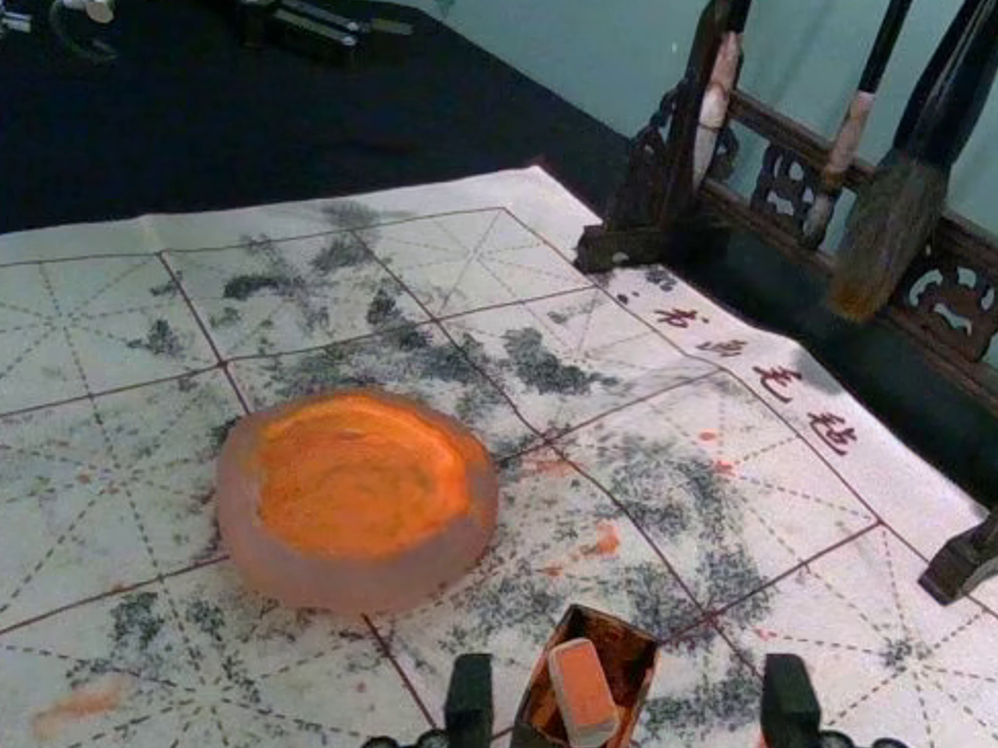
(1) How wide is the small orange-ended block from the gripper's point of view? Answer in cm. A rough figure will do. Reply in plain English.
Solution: To grasp the small orange-ended block, the gripper must open about 1 cm.
